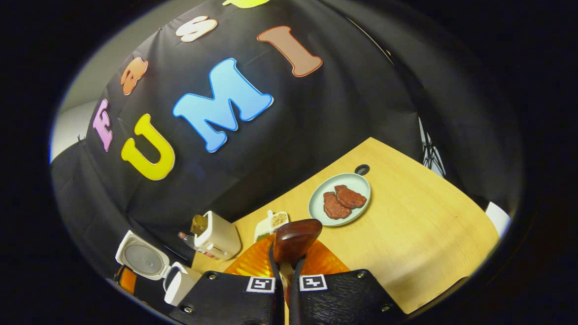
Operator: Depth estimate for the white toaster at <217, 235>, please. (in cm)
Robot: I'd estimate 47.2 centimeters.
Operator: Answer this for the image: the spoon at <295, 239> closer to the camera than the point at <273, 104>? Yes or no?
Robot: Yes
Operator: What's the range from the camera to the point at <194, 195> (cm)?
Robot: It's 63.6 centimeters away.
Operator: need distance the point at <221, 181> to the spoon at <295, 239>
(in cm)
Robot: Close to 62.6 centimeters.
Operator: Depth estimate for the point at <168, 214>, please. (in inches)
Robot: About 25.4 inches.
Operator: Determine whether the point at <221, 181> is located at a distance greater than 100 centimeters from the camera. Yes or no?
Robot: No
